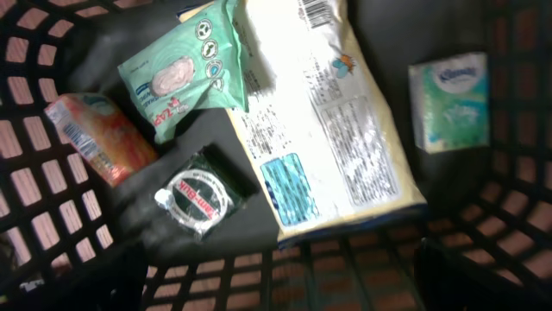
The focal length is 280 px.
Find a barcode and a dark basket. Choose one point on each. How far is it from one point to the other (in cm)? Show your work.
Barcode: pixel (84, 143), depth ~ 20.6 cm
Dark basket: pixel (346, 272), depth ~ 21.9 cm
Offset in the image plane ~ 22.1 cm
Depth offset = 21.9 - 20.6 = 1.3 cm
Distance = sqrt(offset in the image plane**2 + depth offset**2) = sqrt(22.1**2 + 1.3**2) = 22.1 cm
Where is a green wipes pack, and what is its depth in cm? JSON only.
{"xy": [181, 76], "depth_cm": 20.0}
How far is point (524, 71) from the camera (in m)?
0.198
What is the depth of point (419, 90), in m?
0.225
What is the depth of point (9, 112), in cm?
19.4
